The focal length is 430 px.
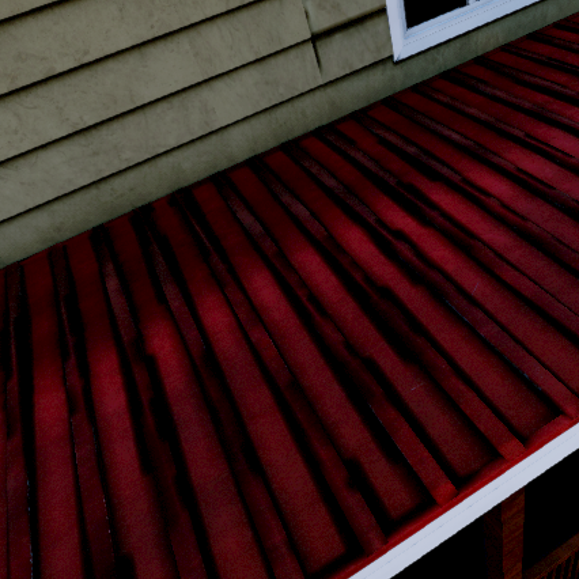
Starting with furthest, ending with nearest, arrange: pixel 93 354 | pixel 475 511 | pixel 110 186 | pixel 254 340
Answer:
pixel 110 186 > pixel 93 354 > pixel 254 340 > pixel 475 511

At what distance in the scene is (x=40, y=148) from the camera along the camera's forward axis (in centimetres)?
220

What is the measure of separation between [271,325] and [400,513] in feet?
2.68

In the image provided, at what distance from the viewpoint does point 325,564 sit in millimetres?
1174

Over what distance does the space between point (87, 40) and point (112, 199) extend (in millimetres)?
757

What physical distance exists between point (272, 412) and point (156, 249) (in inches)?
43.7

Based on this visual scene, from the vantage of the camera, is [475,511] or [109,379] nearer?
[475,511]

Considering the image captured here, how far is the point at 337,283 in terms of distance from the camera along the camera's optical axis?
181 cm

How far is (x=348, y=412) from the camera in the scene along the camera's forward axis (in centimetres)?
144

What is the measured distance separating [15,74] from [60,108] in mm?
208

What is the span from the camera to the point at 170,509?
52.8 inches

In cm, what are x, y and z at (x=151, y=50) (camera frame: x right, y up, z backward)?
(-68, 117, -217)

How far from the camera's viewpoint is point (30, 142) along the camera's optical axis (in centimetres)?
216

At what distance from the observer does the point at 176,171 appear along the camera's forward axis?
2.48 m

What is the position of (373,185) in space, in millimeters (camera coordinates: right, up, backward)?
(427, 527, -2185)

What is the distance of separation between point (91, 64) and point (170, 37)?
1.31 ft

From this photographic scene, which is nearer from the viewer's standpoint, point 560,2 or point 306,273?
point 306,273

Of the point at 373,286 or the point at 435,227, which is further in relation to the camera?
the point at 435,227

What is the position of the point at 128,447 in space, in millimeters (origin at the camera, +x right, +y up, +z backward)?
(-554, -548, -1534)

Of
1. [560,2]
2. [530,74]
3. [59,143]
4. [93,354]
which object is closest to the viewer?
[93,354]

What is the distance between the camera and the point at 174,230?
7.51 feet

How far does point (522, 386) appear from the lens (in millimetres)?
1361

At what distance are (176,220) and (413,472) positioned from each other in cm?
170
